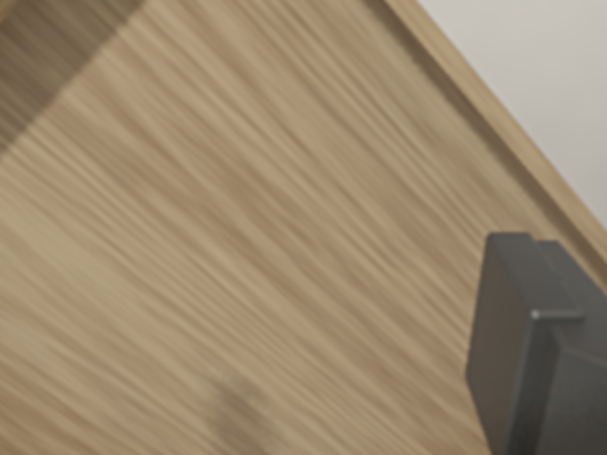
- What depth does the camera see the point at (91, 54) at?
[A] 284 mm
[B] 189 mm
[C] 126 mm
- B
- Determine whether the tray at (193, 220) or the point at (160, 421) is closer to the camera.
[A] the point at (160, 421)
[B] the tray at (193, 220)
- B
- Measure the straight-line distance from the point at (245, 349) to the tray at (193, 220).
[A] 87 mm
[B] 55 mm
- B
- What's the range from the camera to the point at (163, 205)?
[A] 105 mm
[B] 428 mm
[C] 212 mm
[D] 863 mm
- C
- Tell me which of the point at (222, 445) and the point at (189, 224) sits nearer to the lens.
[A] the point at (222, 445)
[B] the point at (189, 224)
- B
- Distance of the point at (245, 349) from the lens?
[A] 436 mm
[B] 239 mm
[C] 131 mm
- B
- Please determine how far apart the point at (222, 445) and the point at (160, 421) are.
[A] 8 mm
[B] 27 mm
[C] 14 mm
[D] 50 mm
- B
